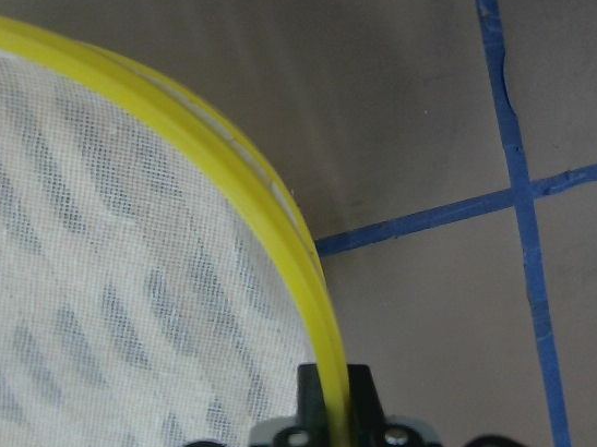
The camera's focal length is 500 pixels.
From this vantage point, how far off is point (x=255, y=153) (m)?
0.144
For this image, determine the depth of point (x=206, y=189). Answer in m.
0.148
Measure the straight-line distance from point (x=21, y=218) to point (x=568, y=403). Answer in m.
0.299
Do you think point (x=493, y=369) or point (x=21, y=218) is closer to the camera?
point (x=21, y=218)
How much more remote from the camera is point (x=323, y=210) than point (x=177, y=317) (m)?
0.097
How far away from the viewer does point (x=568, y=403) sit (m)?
0.295
